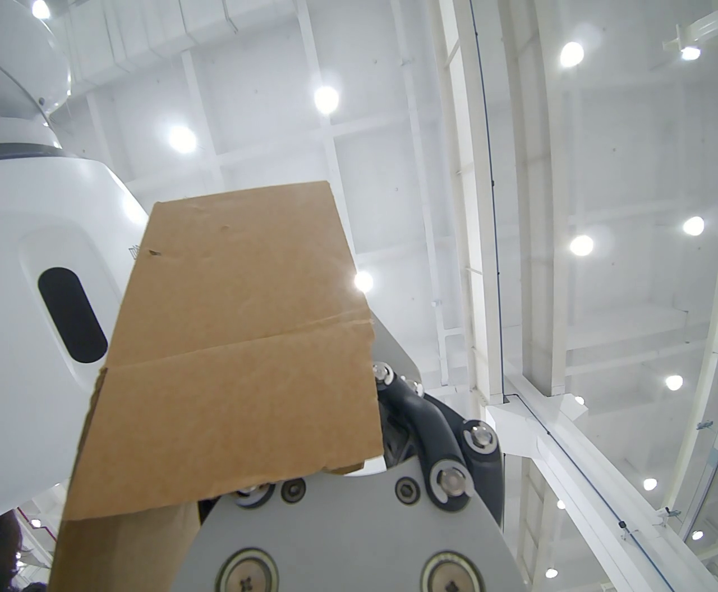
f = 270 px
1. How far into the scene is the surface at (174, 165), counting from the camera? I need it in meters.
4.729 m
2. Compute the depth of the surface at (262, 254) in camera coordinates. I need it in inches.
3.6 in
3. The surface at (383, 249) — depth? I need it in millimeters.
5364 mm
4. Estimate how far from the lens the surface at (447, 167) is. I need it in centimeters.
470.1 cm
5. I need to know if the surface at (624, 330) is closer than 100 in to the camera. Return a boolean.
false
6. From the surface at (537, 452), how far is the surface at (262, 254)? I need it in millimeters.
5531 mm
